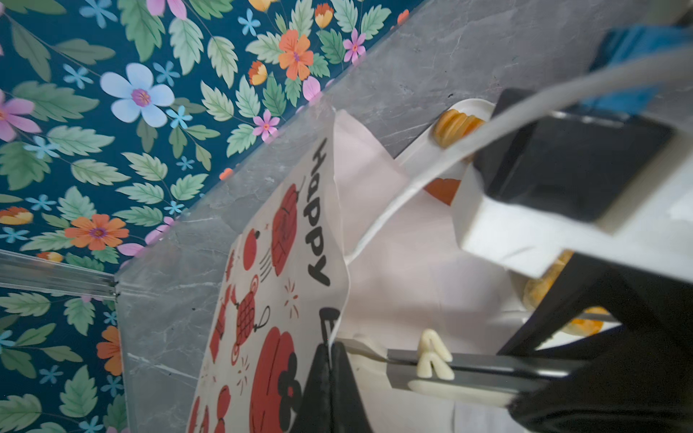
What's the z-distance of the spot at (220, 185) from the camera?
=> 20.3 inches.
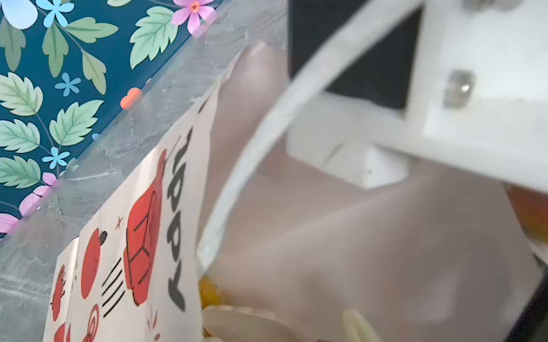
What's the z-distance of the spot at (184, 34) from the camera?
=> 20.5 inches.
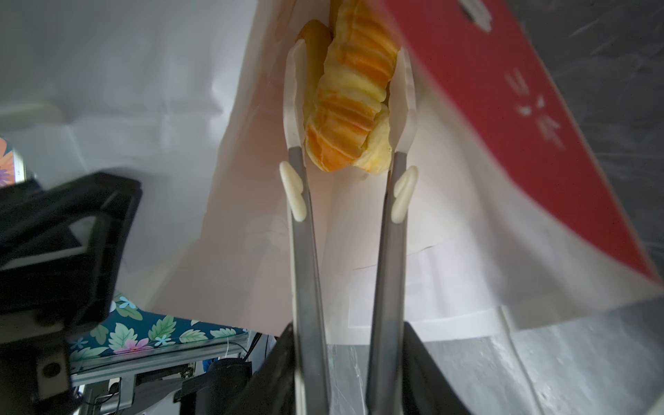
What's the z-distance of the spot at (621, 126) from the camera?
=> 4.4 inches.
